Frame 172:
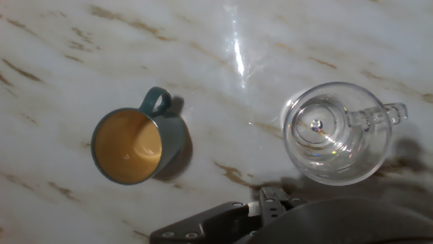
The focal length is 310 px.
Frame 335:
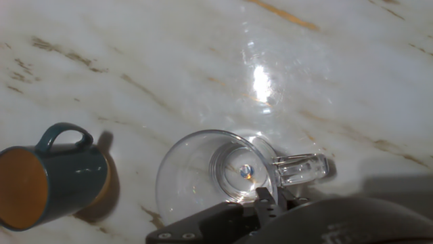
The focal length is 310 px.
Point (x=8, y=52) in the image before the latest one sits 45.6 cm from the camera.
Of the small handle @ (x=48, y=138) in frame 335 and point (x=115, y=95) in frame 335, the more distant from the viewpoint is point (x=115, y=95) in frame 335.
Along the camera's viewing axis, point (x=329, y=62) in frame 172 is 39.2 cm out.
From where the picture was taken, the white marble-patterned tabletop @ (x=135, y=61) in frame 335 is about 38.3 cm away.
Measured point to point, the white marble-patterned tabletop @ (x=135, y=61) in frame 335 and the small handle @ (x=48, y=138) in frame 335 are 13.6 cm apart.
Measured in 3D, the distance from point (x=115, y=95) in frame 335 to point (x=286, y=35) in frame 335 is 22.1 cm.
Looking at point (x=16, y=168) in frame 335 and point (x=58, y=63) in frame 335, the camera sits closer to point (x=16, y=168) in frame 335.
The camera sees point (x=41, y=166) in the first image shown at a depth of 46.3 cm.
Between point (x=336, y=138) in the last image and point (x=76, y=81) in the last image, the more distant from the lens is point (x=76, y=81) in the last image.
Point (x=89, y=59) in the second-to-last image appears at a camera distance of 43.9 cm.
